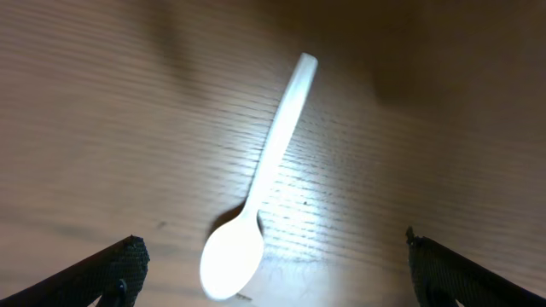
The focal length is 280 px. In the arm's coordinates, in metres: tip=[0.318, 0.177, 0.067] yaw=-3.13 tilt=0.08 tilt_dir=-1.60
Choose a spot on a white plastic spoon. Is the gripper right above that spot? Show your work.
White plastic spoon: at (234, 246)
Where the gripper would land: (274, 160)
Gap right in the picture ≈ -0.027 m
Gap up in the picture ≈ -0.064 m
Picture right, in the arm's axes = (cos(yaw), sin(yaw)) = (cos(-3.13), sin(-3.13)) = (-1.000, -0.012)
Picture up, in the arm's axes = (-sin(yaw), cos(yaw)) = (0.012, -1.000)
Move = gap right × picture right + gap up × picture up = -0.027 × (-1.000, -0.012) + (-0.064) × (0.012, -1.000) = (0.026, 0.064) m
Goal = tip + move = (0.318, 0.177) + (0.026, 0.064) = (0.344, 0.241) m
Length of the move = √(0.026² + 0.064²) = 0.069 m
Lined up (within 0.02 m)? 0.069 ≥ 0.02, so no
